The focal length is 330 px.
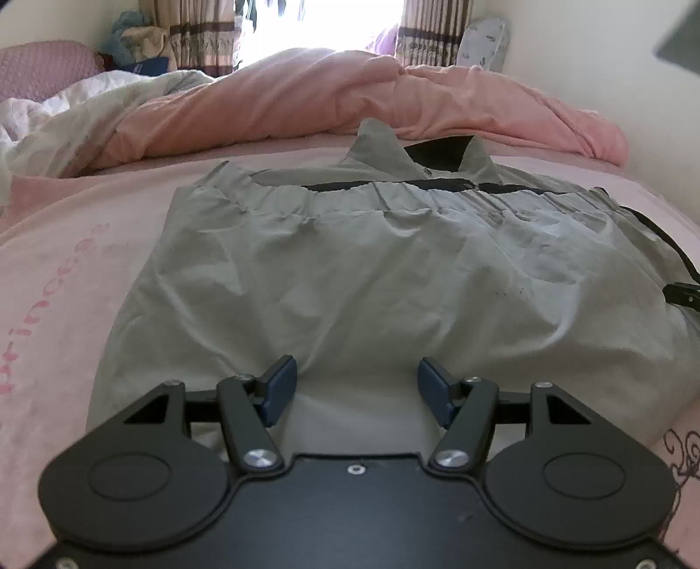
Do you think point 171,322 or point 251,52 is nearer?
point 171,322

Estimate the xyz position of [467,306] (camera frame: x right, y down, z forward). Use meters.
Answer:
(0.056, 0.012, 0.170)

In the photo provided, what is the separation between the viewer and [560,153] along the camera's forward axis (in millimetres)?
654

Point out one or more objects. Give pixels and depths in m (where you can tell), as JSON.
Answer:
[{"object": "pink printed bedsheet", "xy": [66, 271]}, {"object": "bunched duvet", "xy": [350, 96], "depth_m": 0.517}, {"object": "folded garment", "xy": [350, 271], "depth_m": 0.189}]

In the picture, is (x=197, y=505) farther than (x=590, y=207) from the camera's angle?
No

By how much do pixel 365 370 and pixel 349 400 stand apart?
1.8 centimetres

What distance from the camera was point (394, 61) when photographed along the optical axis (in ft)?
1.89

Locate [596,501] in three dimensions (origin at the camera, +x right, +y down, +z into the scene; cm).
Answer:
(4.3, 4.0, 3.7)

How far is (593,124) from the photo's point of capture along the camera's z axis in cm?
67.0

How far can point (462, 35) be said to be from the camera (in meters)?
1.73

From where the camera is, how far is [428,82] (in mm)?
608

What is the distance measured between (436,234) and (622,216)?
291mm

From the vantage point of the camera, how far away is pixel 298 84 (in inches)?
18.21

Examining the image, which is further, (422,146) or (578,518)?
(422,146)

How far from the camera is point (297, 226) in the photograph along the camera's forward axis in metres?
0.22

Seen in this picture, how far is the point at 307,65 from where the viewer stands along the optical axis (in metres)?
0.47

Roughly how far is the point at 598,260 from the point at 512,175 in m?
0.21

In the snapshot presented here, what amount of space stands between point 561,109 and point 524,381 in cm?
87.7
